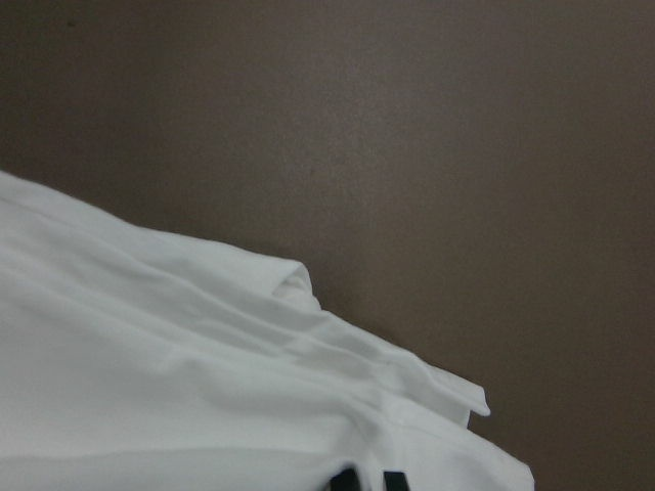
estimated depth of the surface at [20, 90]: 7.1 inches
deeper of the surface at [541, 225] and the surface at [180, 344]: the surface at [541, 225]
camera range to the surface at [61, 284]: 6.8 inches
